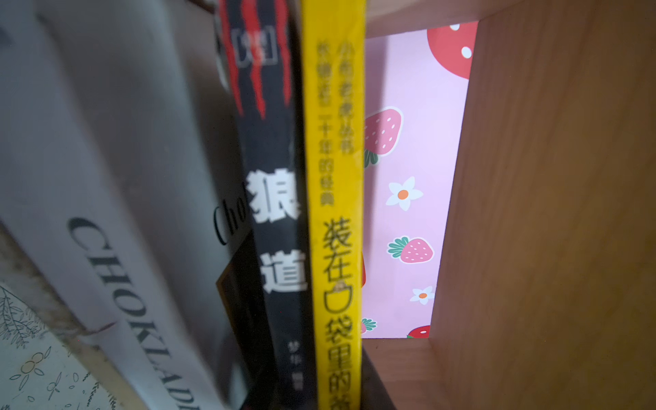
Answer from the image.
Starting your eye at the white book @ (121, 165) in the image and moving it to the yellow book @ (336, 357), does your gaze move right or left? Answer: right
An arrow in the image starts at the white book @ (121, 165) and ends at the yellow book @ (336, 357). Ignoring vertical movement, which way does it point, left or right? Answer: right
